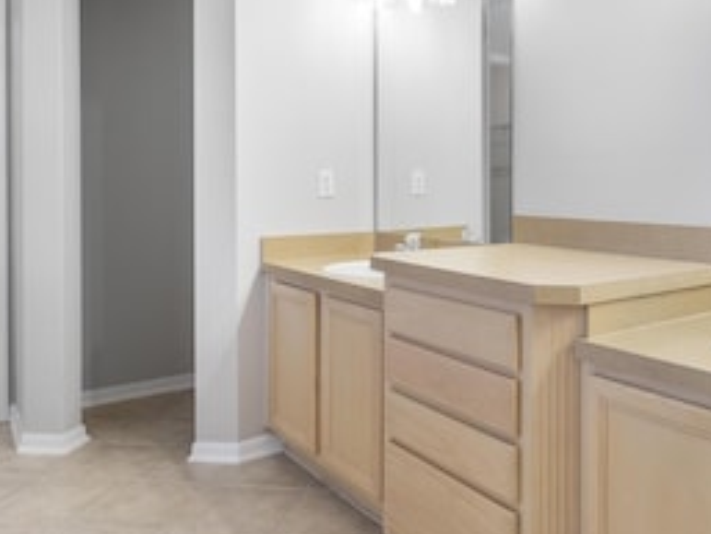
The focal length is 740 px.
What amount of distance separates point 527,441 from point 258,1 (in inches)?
83.6

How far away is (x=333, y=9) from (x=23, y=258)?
1.66 meters

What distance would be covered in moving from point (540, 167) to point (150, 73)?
248 cm

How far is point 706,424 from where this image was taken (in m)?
1.33

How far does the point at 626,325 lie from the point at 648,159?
0.60m

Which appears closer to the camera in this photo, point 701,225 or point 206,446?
point 701,225

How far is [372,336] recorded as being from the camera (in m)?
2.45

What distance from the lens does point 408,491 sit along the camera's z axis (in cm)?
213

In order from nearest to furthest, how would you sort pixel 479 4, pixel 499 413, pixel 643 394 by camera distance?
1. pixel 643 394
2. pixel 499 413
3. pixel 479 4

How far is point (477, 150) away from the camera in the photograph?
8.74 feet

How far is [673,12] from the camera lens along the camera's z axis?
73.6 inches

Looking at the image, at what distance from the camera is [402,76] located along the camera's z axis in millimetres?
3088

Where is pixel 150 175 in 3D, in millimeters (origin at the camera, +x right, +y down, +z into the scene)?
(-1065, -519, 4152)

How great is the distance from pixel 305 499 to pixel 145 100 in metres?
2.31

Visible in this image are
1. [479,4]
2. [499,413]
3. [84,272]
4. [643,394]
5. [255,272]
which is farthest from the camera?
[84,272]

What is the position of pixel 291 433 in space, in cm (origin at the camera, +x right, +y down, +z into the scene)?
(-21, 61, 300)

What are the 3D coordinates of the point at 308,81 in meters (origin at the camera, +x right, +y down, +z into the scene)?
(-0.18, -0.81, 3.15)

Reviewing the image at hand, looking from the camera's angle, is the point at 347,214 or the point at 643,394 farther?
the point at 347,214

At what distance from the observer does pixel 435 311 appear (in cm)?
192

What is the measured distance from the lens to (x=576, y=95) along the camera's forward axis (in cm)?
224

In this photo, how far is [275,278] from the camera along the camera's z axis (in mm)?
3072

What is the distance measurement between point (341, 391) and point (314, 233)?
0.85m
